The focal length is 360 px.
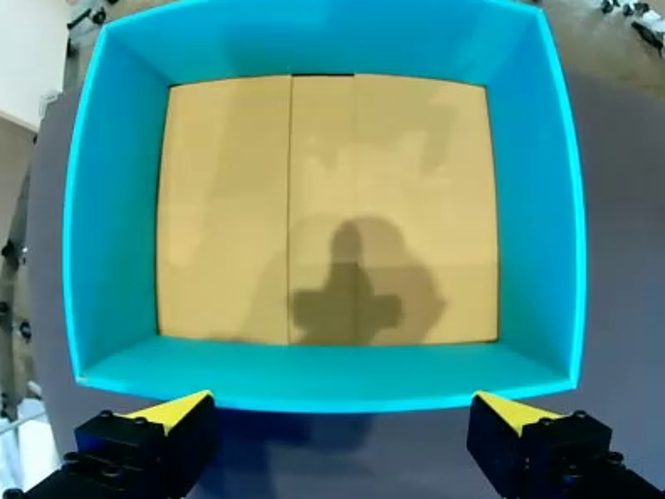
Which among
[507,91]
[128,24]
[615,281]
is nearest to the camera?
[128,24]

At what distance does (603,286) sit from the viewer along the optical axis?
0.332 m

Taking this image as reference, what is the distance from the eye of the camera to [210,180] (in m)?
0.344

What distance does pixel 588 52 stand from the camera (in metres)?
1.098

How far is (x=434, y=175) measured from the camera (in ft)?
1.113

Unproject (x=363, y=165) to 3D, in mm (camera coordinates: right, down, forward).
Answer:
(30, -82, 341)

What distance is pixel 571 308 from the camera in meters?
0.203

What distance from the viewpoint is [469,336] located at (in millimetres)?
332

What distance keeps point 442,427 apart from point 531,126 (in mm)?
310

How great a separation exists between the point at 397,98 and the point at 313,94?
3.41 inches

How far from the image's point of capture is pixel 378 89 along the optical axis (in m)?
0.341

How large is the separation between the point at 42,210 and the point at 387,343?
0.465 m

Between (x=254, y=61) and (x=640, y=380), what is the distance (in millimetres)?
620

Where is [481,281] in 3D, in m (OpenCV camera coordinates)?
(0.149, 0.031, 0.335)

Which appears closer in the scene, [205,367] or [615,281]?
[205,367]

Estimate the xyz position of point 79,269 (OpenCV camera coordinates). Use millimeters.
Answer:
(-192, 13, 220)

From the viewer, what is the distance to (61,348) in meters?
0.350

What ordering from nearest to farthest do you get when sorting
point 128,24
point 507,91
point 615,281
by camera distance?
point 128,24 → point 507,91 → point 615,281

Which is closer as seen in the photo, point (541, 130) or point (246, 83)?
point (541, 130)

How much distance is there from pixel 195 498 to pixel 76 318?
11.33 inches

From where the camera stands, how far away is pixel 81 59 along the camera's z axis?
3.732 ft

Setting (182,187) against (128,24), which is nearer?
(128,24)

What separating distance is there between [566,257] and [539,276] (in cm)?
4.3
